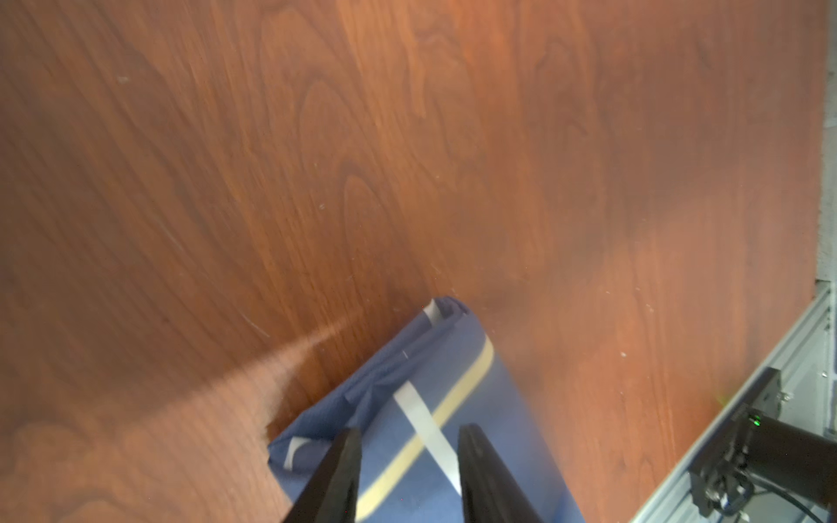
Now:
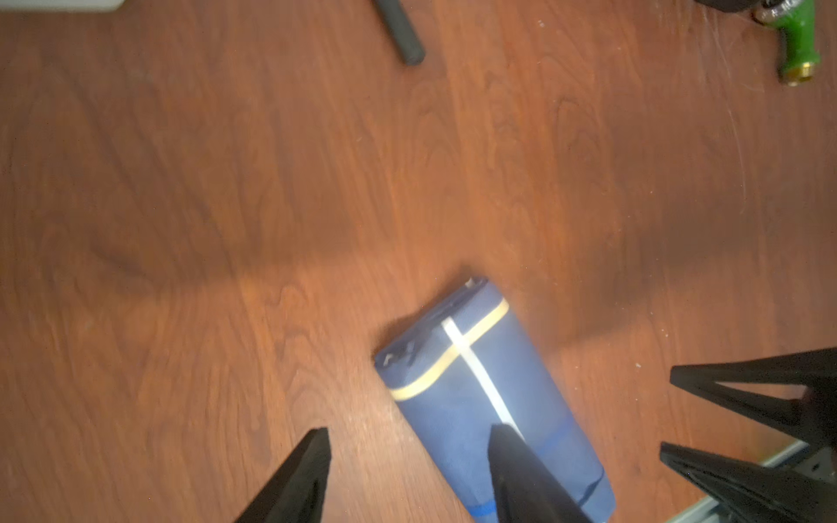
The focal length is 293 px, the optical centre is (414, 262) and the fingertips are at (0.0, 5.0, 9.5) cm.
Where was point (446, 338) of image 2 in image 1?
[404, 424]
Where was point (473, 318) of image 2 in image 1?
[445, 382]
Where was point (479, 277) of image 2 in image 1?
[445, 303]
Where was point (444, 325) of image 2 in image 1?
[400, 401]
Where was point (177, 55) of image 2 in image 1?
out of view
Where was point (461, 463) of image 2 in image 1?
out of view
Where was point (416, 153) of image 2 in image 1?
[270, 100]
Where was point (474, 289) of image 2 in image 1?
[444, 326]
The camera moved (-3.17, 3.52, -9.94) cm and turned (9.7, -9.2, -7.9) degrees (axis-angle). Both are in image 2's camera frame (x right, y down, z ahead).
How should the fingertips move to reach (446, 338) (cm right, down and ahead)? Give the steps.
In image 1: (404, 424)
Lens distortion: small
Without the rotation = (404, 424) rotated by (-9.7, 9.2, 7.9) degrees = (424, 496)
Shift in y = 496 - 338 = 158 px
Pixels from centre = 496 - 262 = 234 px
Depth = (focal length × move down - pixels from centre × move ahead) / shift = (293 × 3.52 - 234 × (-9.94)) / 158 = (1031.36 - (-2325.96)) / 158 = 3357.32 / 158 = 21.2 cm
Right of the camera ≈ 2.3 cm
Down from the camera ≈ 5.2 cm
Offset = (right, down, depth) - fingertips = (2.3, 5.2, 21.2) - (0.0, 5.0, 9.5) = (2.3, 0.2, 11.7) cm
Between the fingers? no
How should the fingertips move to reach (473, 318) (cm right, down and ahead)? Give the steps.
In image 1: (445, 382)
Lens distortion: small
Without the rotation = (445, 382) rotated by (-9.7, 9.2, 7.9) degrees = (476, 456)
Shift in y = 456 - 318 = 138 px
Pixels from centre = 456 - 262 = 194 px
Depth = (focal length × move down - pixels from centre × move ahead) / shift = (293 × 3.52 - 194 × (-9.94)) / 138 = (1031.36 - (-1928.36)) / 138 = 2959.72 / 138 = 21.4 cm
Right of the camera ≈ 4.3 cm
Down from the camera ≈ 3.9 cm
Offset = (right, down, depth) - fingertips = (4.3, 3.9, 21.4) - (0.0, 5.0, 9.5) = (4.3, -1.1, 11.9) cm
Between the fingers? no
